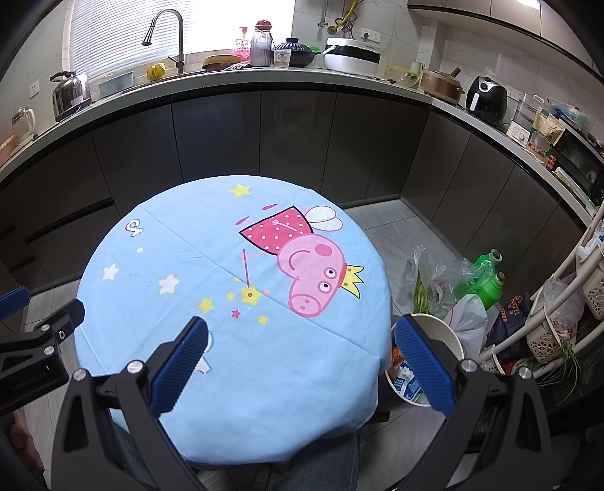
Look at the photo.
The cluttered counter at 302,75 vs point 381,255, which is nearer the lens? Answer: cluttered counter at 302,75
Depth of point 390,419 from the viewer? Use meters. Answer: 0.65
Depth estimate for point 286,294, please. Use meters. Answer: 0.33
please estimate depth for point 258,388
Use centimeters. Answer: 23
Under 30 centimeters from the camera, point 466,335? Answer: No
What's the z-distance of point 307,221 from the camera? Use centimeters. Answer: 44
